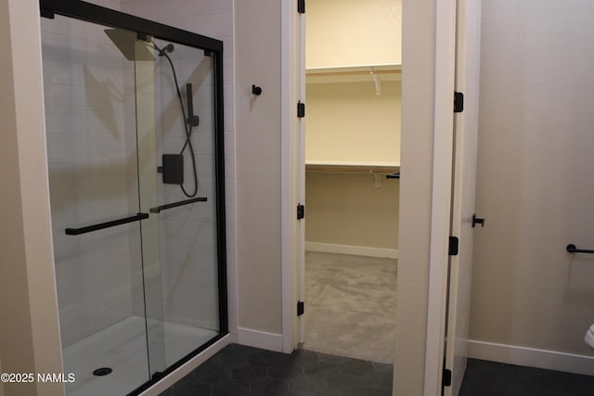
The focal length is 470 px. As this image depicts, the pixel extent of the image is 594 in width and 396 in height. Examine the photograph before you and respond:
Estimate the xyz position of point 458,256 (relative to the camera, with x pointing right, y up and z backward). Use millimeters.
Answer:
(681, -246, -1992)

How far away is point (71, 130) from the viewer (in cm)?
260

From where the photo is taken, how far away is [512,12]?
8.21 ft

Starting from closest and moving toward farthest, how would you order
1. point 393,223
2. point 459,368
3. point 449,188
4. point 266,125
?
1. point 449,188
2. point 459,368
3. point 266,125
4. point 393,223

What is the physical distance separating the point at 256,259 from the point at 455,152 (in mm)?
1422

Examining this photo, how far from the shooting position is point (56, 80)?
2.55 metres

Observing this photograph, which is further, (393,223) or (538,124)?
(393,223)

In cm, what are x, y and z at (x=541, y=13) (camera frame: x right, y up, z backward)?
(127, 96, -245)

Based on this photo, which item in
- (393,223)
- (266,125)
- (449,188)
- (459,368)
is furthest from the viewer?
(393,223)

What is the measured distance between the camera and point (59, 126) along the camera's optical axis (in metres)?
2.55

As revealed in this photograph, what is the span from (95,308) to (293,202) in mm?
1364

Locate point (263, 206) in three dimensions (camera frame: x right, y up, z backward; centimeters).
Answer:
(-20, -5, -282)

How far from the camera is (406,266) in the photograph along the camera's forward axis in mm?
1905

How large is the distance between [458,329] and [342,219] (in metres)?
2.89

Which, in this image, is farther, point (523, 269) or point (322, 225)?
point (322, 225)

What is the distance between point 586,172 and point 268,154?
170cm

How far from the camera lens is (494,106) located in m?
2.60

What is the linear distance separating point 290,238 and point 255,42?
45.3 inches

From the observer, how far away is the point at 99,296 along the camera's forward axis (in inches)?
113

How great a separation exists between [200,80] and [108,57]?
1.65 ft

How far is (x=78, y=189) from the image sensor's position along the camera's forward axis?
8.73 feet

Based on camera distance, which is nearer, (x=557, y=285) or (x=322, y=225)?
(x=557, y=285)

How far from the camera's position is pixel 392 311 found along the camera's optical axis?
3.55 meters
